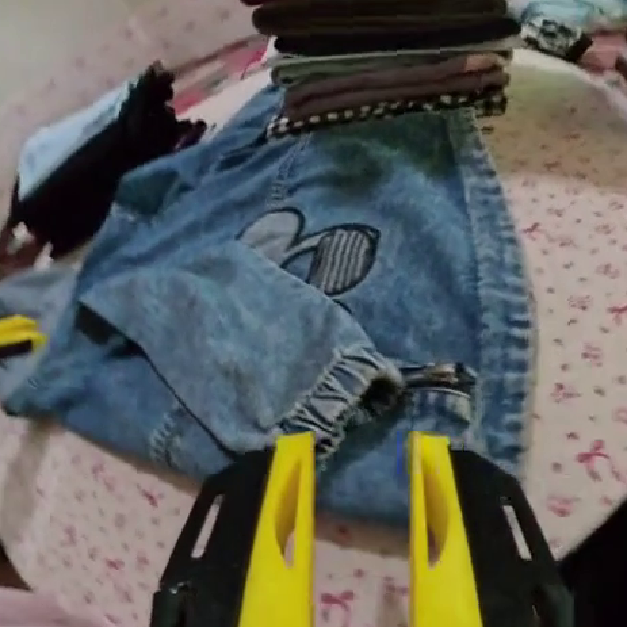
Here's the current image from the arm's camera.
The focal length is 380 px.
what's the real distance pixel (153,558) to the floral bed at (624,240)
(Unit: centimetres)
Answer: 55.9cm
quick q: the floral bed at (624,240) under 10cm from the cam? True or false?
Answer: False
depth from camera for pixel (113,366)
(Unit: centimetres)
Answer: 46.2cm
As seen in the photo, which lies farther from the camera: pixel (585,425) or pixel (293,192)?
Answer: Pixel (293,192)
